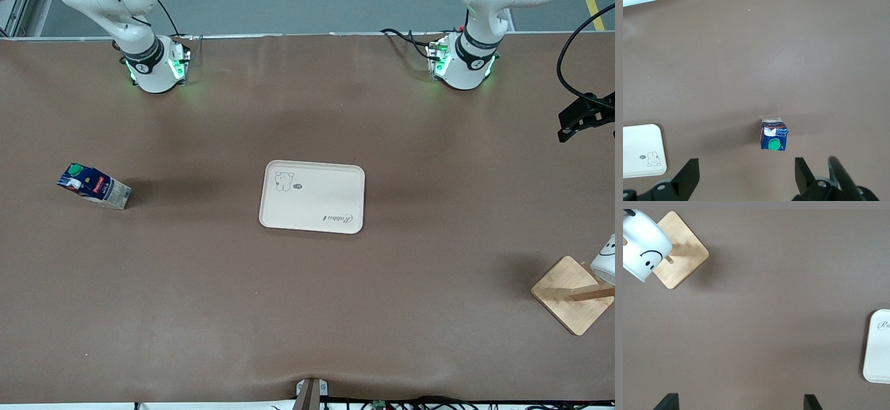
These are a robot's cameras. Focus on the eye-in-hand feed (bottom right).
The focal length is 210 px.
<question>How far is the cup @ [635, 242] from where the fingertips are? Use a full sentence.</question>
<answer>The distance from the fingertips to the cup @ [635, 242] is 309 mm.</answer>
